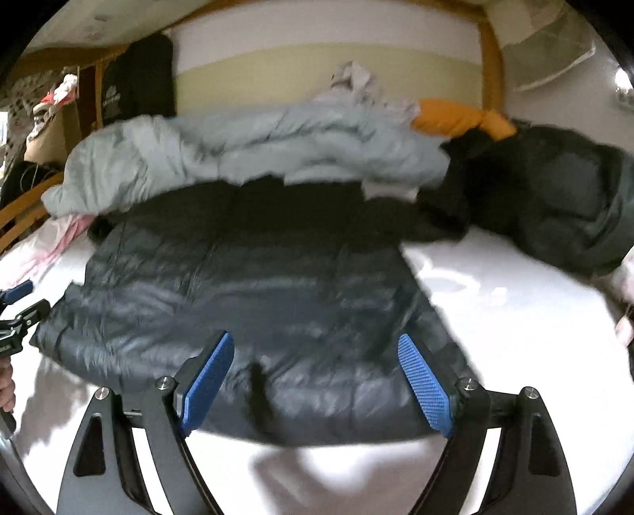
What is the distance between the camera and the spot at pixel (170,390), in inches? Roughly 2.6 inches from the viewpoint.
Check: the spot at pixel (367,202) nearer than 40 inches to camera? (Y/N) Y
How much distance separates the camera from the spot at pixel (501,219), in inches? 13.9 inches from the camera.
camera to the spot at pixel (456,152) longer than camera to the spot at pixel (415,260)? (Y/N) Y
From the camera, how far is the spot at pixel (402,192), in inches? Depth: 23.1 inches.
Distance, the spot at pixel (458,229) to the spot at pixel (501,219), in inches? Just about 4.0 inches.
